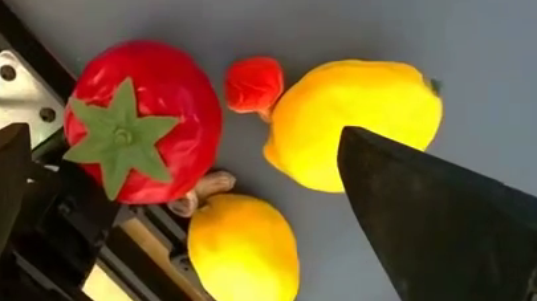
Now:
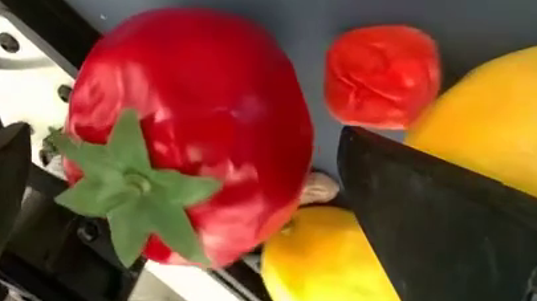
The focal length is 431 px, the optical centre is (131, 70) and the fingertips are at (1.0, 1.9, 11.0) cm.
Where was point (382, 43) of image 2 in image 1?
[255, 65]
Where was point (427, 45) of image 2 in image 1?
[277, 67]
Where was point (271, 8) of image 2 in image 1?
[190, 47]
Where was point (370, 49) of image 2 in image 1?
[249, 69]
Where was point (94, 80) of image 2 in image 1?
[99, 73]
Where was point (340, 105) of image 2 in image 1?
[235, 101]
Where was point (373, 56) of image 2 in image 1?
[251, 72]
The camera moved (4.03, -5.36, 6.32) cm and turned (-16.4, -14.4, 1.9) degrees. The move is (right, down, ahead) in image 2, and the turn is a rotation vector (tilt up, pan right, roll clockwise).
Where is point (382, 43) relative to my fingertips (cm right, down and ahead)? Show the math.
Match in image 1: (255, 65)
Lens distortion: small
Without the rotation = (255, 65) rotated by (16.4, 14.4, -1.9) degrees = (393, -78)
Parallax in y = -78 − 43 = -121 px
Pixels from centre = -78 − 70 = -148 px
Depth = (focal length × move down − pixels from centre × move ahead) / parallax = (431 × (-5.36) − (-148) × 6.32) / (-121) = (-2310.16 − (-935.36)) / (-121) = -1374.8 / (-121) = 11.4 cm
Right of the camera = (x − centre x) × depth / focal length = (382 − 131) × 11.4 / 431 = 6.6 cm
Down from the camera = (y − centre y) × depth / focal length = (43 − 70) × 11.4 / 431 = -0.7 cm
Offset = (right, down, depth) − fingertips = (6.6, -0.7, 11.4) − (1.0, 1.9, 11.0) = (5.6, -2.6, 0.4) cm
Is that point where the fingertips would close? no
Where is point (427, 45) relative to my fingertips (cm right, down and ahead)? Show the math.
Match in image 1: (277, 67)
Lens distortion: small
Without the rotation = (277, 67) rotated by (16.4, 14.4, -1.9) degrees = (422, -78)
Parallax in y = -78 − 45 = -123 px
Pixels from centre = -78 − 70 = -148 px
Depth = (focal length × move down − pixels from centre × move ahead) / parallax = (431 × (-5.36) − (-148) × 6.32) / (-123) = (-2310.16 − (-935.36)) / (-123) = -1374.8 / (-123) = 11.2 cm
Right of the camera = (x − centre x) × depth / focal length = (427 − 131) × 11.2 / 431 = 7.7 cm
Down from the camera = (y − centre y) × depth / focal length = (45 − 70) × 11.2 / 431 = -0.6 cm
Offset = (right, down, depth) − fingertips = (7.7, -0.6, 11.2) − (1.0, 1.9, 11.0) = (6.7, -2.5, 0.2) cm
Is that point where the fingertips would close? no
